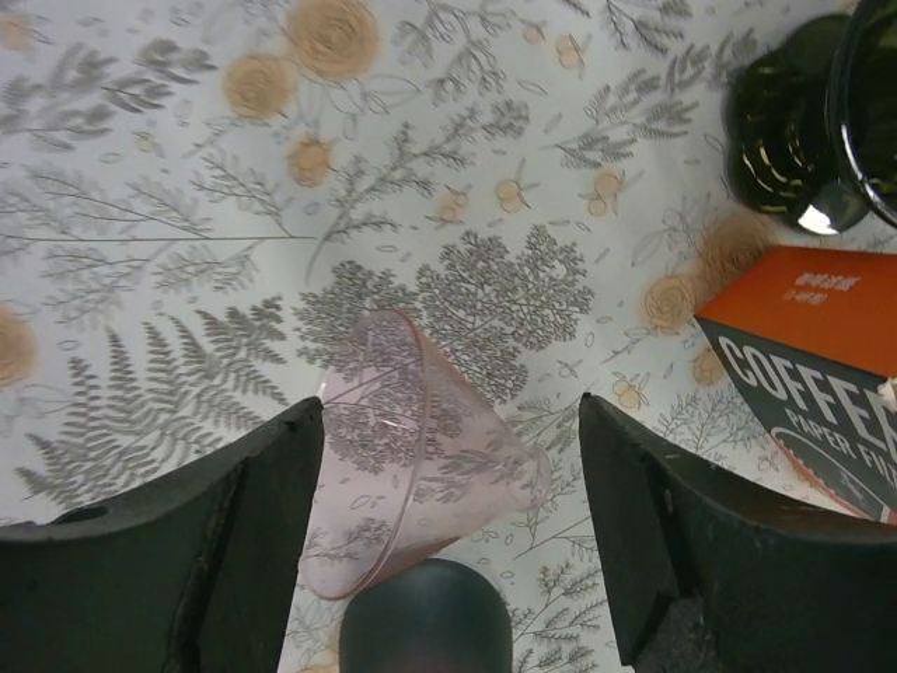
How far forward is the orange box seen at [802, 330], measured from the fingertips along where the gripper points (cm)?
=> Roughly 4.8 centimetres.
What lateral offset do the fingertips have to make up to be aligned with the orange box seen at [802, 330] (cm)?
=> Something like 12.7 centimetres right.
